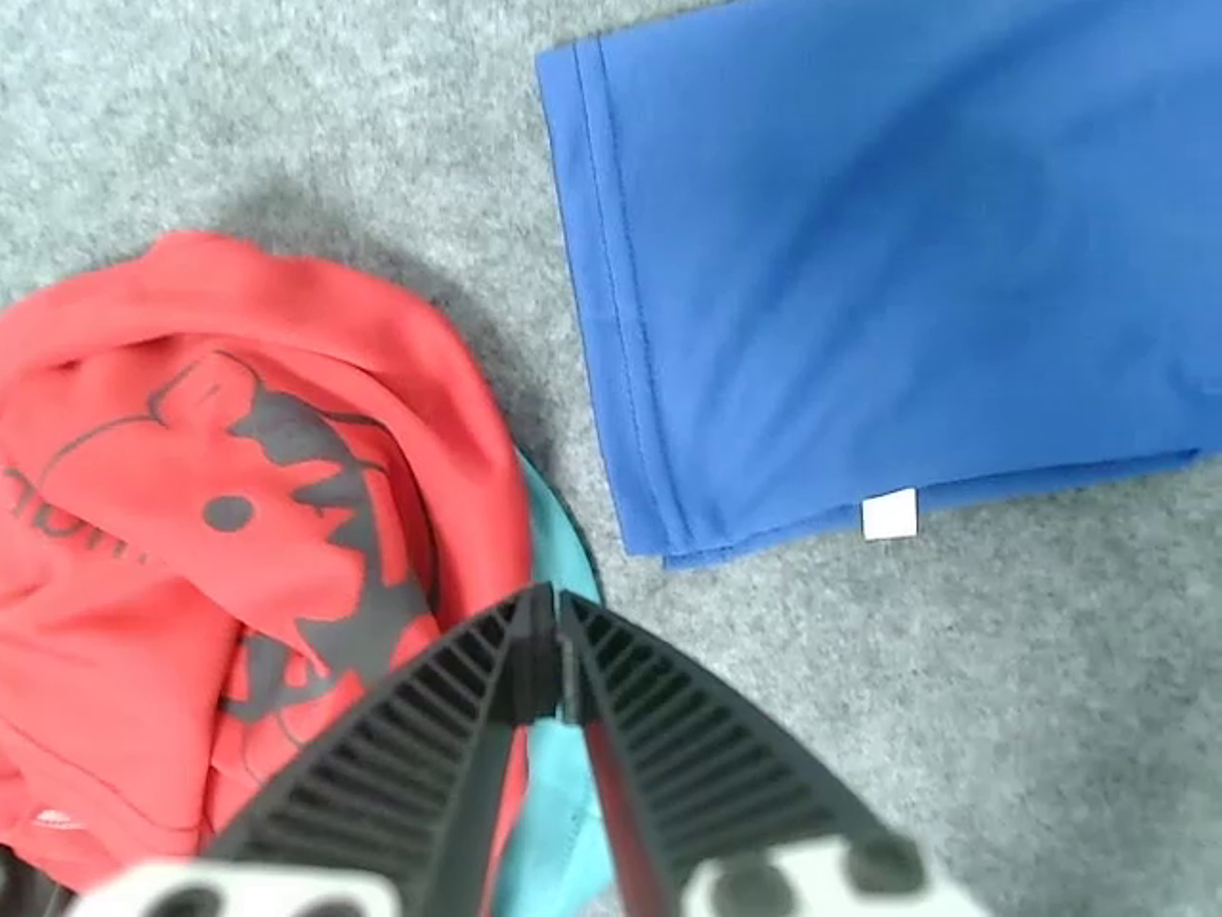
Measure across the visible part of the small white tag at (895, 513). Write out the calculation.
Actual span ≈ 1.5 cm
Endpoints: (861, 517), (917, 512)
Span in the image = √((917 - 861)² + (517 - 512)²) = 56 px
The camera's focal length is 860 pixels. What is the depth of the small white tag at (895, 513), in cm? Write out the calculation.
Depth = focal length × actual span / span in the image = 860 × 1.5 / 56 = 23.0 cm
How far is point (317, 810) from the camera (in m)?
0.085
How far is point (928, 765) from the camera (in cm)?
25.2
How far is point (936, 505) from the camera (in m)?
0.244
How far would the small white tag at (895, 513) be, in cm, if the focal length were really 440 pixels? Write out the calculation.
Depth = focal length × actual span / span in the image = 440 × 1.5 / 56 = 11.8 cm
